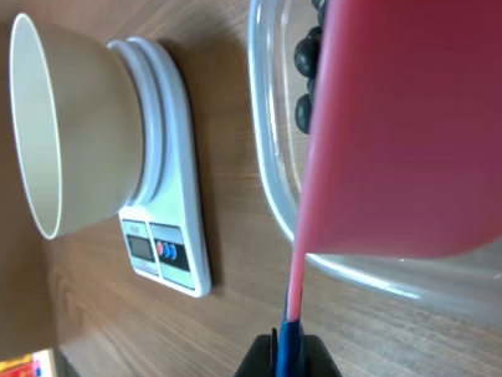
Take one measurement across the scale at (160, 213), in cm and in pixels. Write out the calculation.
Physical size ≈ 21.2 cm
Opposite edges: (138, 38), (169, 286)
Apparent size = √((169 − 138)² + (286 − 38)²) = 250 px
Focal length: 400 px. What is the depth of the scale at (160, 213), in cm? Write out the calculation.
Distance = focal length × physical size / apparent size = 400 × 21.2 / 250 = 33.9 cm
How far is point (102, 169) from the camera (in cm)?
27.8
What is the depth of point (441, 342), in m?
0.18
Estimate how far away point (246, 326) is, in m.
0.31
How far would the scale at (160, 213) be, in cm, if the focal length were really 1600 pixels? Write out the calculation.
Distance = focal length × physical size / apparent size = 1600 × 21.2 / 250 = 135.7 cm
